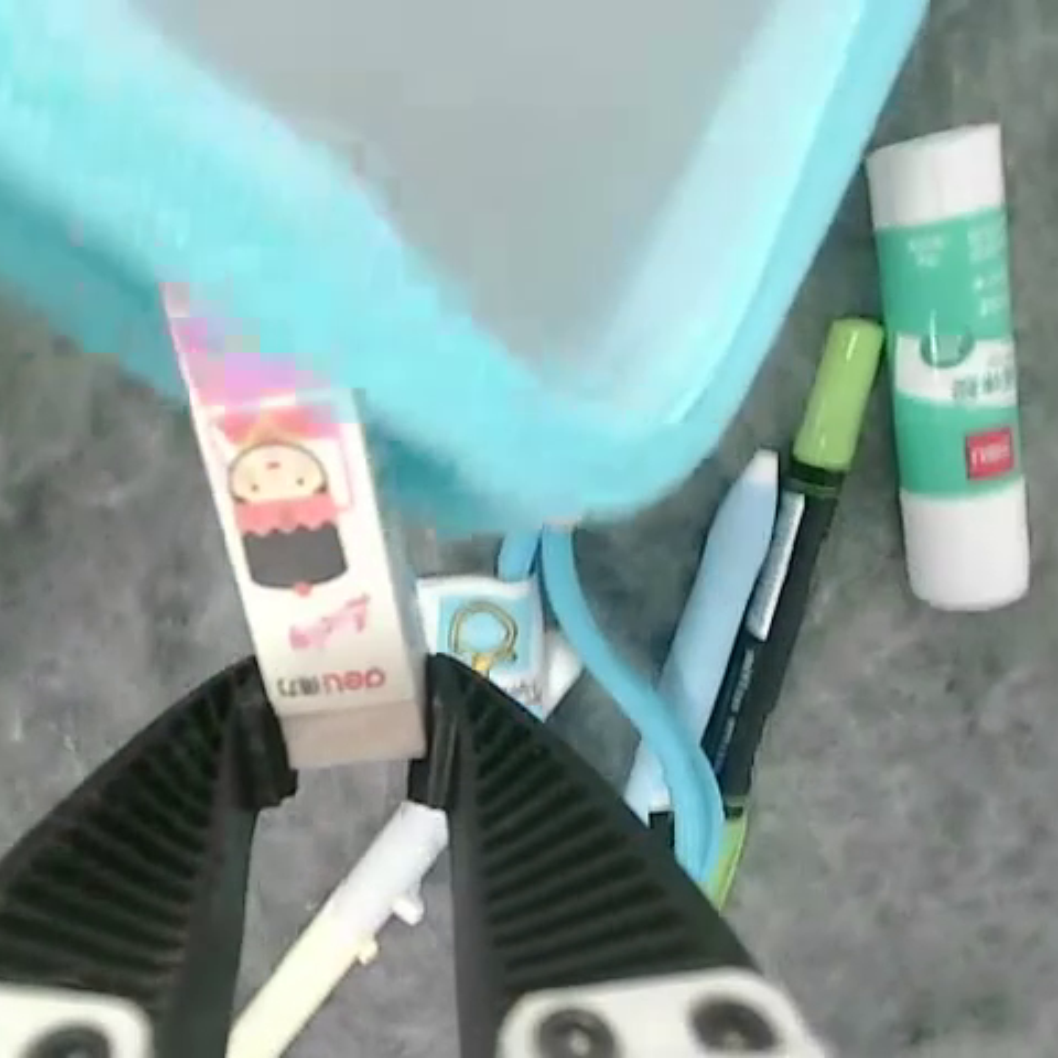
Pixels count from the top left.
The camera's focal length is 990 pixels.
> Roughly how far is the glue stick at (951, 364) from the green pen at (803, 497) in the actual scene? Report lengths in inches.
1.3 in
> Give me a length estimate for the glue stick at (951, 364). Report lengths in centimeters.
8.3 cm
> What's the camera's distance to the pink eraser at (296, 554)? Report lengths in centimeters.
11.0 cm
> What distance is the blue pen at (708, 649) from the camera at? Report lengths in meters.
0.193 m
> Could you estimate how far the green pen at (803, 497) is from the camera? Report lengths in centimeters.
18.4 cm
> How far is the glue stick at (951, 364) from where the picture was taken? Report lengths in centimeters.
16.8 cm
